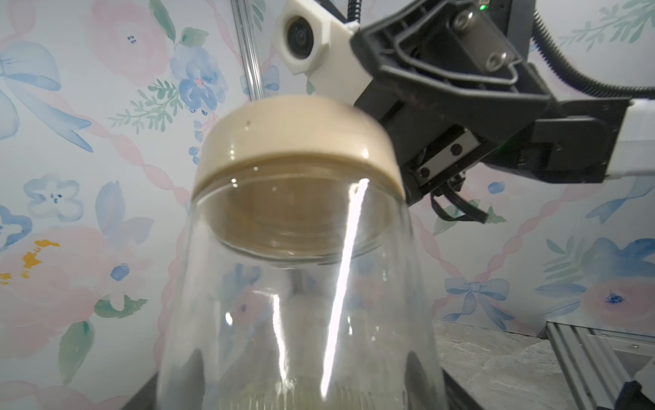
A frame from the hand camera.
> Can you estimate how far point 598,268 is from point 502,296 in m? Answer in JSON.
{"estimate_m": 0.184}
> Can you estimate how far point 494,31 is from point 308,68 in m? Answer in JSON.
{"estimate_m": 0.103}
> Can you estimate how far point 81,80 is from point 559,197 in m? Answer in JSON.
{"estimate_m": 0.912}
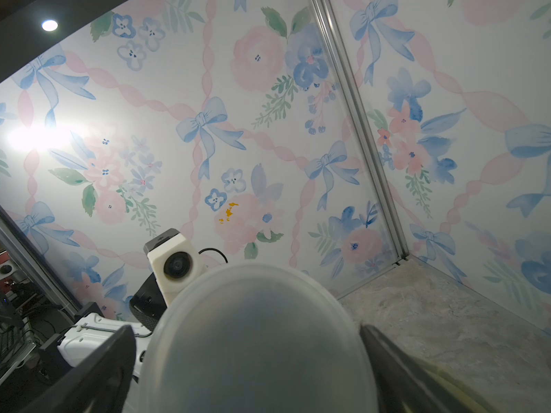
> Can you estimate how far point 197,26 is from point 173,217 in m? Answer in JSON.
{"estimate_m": 0.456}
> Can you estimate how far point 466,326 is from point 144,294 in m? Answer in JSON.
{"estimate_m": 0.681}
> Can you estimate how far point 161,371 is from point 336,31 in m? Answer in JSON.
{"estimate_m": 0.750}
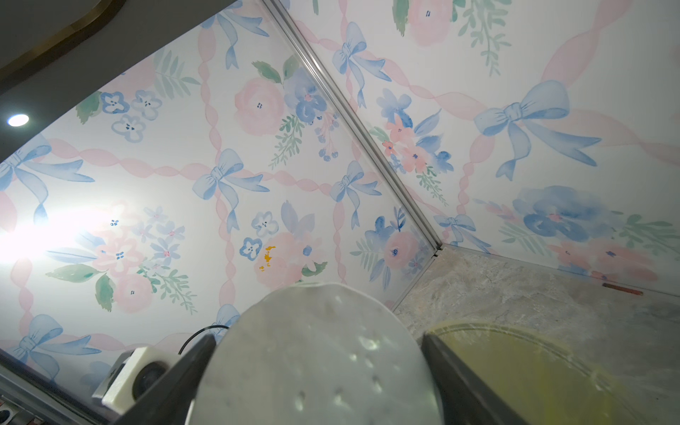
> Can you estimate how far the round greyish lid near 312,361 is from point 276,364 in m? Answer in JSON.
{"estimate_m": 0.011}
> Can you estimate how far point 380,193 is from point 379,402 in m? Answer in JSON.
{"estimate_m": 0.777}
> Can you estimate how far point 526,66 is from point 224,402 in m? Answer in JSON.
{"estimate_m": 0.517}
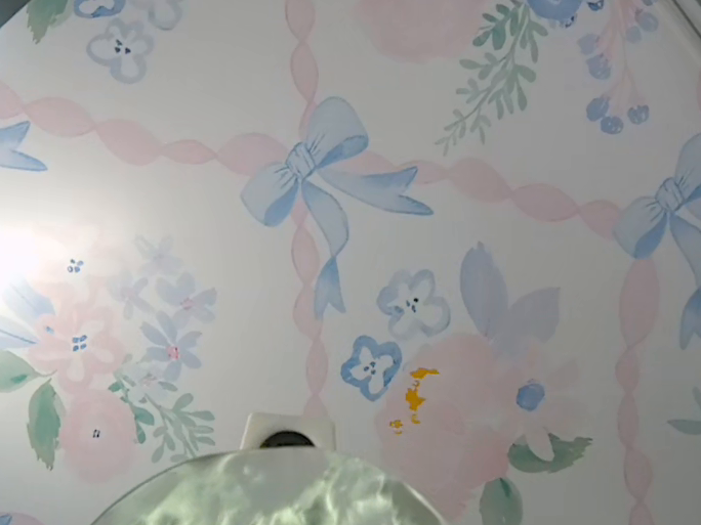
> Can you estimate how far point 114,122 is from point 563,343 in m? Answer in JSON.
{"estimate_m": 0.496}
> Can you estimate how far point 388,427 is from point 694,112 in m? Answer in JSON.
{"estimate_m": 0.441}
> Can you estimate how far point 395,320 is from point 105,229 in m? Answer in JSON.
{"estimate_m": 0.299}
